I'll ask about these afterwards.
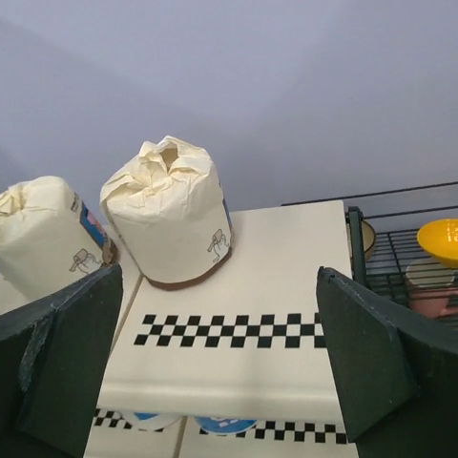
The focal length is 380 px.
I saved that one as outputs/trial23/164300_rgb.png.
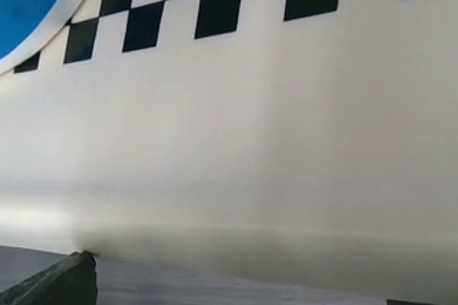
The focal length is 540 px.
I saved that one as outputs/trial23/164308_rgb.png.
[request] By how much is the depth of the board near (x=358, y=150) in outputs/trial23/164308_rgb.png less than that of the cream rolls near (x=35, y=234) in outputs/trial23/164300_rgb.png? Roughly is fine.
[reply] 27 centimeters
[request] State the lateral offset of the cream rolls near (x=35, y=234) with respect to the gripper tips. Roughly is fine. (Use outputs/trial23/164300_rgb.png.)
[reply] 18 centimeters to the left
